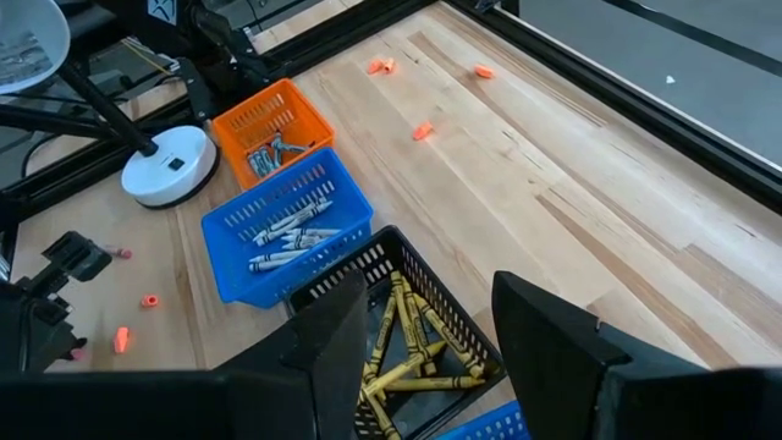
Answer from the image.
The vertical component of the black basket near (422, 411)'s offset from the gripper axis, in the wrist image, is 19.2 centimeters down.
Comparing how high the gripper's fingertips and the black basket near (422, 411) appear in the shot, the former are higher.
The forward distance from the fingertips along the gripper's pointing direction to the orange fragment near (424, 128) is 39.0 centimeters.
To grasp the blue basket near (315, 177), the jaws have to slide left.
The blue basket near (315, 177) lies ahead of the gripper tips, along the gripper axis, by 32.4 centimeters.
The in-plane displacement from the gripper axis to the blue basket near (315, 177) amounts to 10.1 centimeters left and 5.3 centimeters down.
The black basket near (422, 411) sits 30.7 centimeters from the camera.
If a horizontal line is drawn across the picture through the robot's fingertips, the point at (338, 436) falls below it.
